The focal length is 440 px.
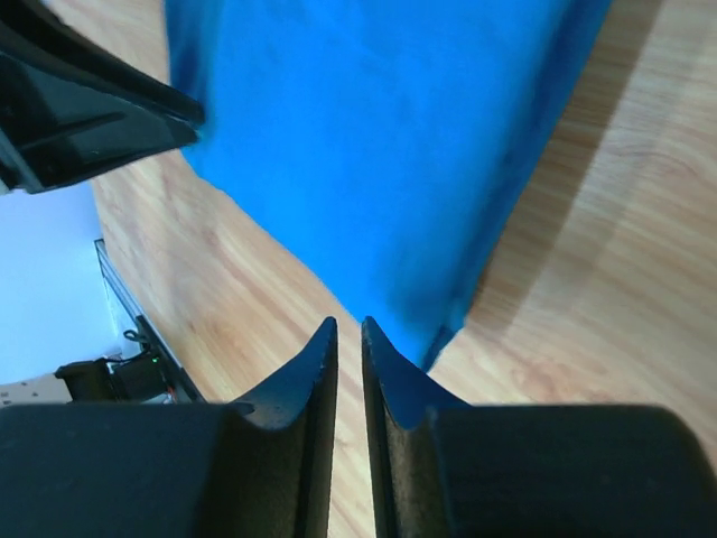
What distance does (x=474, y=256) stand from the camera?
138 millimetres

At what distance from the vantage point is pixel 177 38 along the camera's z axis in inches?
9.72

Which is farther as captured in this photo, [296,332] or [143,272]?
[143,272]

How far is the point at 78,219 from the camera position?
745 millimetres

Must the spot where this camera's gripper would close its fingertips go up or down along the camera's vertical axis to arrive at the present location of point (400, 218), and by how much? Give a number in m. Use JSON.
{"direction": "up", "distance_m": 0.037}

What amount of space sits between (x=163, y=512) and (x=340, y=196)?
0.146m

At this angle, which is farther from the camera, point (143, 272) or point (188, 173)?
point (143, 272)

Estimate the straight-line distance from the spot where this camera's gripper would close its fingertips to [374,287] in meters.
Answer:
0.021

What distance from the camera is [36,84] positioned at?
198 mm

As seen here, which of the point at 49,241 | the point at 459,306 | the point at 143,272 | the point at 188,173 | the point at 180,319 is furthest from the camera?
the point at 49,241

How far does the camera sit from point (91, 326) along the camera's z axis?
87.9 cm

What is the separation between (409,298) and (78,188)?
2.466 feet

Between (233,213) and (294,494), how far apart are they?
0.285 metres

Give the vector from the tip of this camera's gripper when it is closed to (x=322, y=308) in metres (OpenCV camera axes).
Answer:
(-0.019, 0.006, 0.122)

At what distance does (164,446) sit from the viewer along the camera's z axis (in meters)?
0.033

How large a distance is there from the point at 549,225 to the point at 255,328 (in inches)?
10.57

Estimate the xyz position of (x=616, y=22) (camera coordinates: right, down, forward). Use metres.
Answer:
(0.070, -0.065, 0.114)

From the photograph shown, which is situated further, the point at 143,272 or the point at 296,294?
the point at 143,272

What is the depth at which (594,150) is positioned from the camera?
12.8 cm

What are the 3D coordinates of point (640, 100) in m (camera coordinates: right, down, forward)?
(0.077, -0.045, 0.115)

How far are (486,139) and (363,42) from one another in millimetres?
58

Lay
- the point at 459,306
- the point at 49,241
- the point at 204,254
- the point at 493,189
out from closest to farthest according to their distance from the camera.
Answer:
the point at 493,189, the point at 459,306, the point at 204,254, the point at 49,241

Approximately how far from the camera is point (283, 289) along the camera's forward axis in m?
0.301

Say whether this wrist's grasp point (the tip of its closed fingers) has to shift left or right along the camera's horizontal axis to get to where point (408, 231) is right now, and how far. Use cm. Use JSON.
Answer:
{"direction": "right", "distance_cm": 1.9}

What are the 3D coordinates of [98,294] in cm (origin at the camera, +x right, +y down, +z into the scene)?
(-50.4, 5.3, 84.8)

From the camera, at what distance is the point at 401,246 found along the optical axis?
0.490ft

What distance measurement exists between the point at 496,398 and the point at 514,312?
44 millimetres
